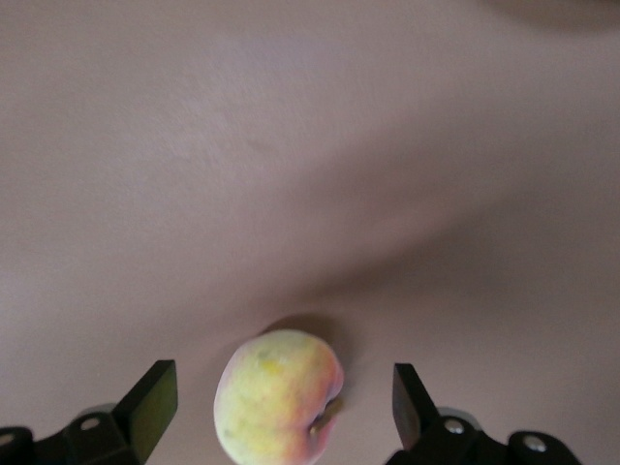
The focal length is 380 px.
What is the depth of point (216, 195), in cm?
23.8
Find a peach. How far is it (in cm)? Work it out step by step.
Location: (276, 397)
Opposite edges: (215, 397), (334, 397)
Span in the image = 334 - 215 = 119 px
Actual span ~ 7.0 cm
Distance = focal length * actual span / span in the image = 380 * 7.0 / 119 = 22.4 cm
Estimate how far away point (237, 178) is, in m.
0.235
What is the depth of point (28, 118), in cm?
23.4
